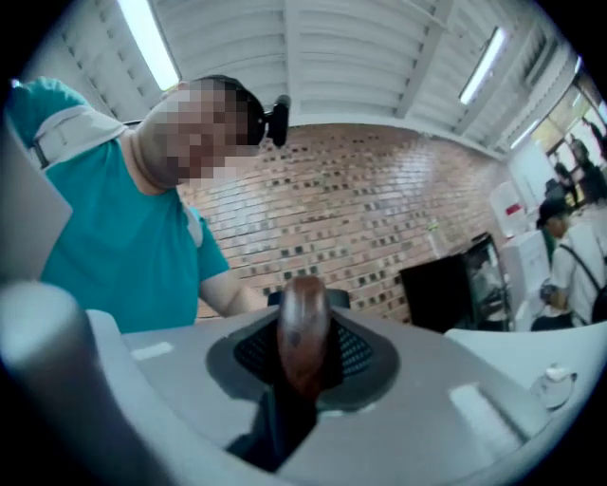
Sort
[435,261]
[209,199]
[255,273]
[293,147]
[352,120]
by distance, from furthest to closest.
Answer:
1. [352,120]
2. [293,147]
3. [209,199]
4. [255,273]
5. [435,261]

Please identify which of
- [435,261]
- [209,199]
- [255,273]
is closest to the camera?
[435,261]

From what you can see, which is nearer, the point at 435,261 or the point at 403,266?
the point at 435,261

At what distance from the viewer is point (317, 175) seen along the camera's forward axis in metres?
0.943

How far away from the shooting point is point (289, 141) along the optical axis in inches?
41.87

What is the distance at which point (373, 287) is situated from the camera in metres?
0.717

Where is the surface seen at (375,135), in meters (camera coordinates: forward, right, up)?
(1.159, 0.684, 1.014)

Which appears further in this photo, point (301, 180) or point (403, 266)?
point (301, 180)

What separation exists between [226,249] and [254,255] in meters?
0.180

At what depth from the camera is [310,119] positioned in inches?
47.65

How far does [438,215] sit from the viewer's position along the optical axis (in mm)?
889

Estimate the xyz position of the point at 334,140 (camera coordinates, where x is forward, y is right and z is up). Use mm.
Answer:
(1085, 243, 833)

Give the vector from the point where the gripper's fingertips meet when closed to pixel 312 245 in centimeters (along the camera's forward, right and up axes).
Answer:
(67.5, 4.2, 1.0)

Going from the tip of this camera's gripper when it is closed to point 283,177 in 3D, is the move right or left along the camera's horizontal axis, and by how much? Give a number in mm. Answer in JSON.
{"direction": "left", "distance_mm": 151}

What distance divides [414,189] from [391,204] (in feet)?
1.088

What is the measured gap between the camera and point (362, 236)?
0.808 m

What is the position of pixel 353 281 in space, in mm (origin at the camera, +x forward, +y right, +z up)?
(725, 252, -235)

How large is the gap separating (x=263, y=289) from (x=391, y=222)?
0.870m

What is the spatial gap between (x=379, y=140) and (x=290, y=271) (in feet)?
4.710

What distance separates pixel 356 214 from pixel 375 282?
41.4cm

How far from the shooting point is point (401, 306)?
0.684 meters

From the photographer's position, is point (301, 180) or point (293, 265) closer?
point (293, 265)

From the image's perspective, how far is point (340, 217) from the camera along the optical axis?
33.16 inches

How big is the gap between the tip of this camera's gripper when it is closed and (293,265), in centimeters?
64.5

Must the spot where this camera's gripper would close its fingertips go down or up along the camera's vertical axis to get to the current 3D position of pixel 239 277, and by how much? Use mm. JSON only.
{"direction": "down", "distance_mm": 161}

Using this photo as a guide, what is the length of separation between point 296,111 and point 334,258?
60.37 inches

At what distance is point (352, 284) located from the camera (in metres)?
0.720
